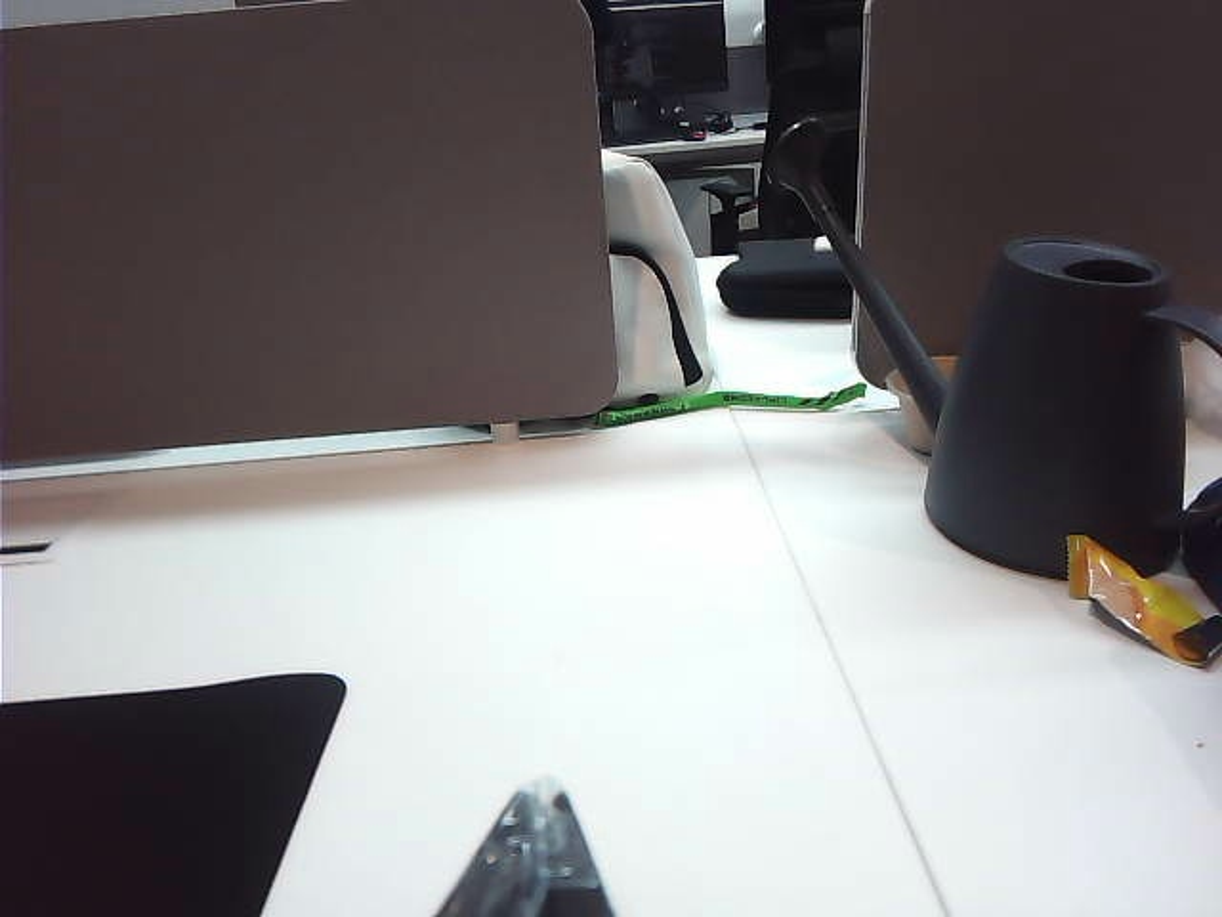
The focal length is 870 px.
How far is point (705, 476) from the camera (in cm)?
65.5
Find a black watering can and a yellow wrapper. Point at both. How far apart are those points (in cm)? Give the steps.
Black watering can: at (1051, 404), depth: about 47.8 cm
Yellow wrapper: at (1140, 600), depth: about 44.9 cm
Difference in the image plane: about 10.8 cm
Depth difference = 47.8 - 44.9 = 2.9 cm
Distance = sqrt(difference in the image plane^2 + depth difference^2) = sqrt(10.8^2 + 2.9^2) = 11.2 cm
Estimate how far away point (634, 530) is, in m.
0.587
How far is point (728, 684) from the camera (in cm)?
43.4
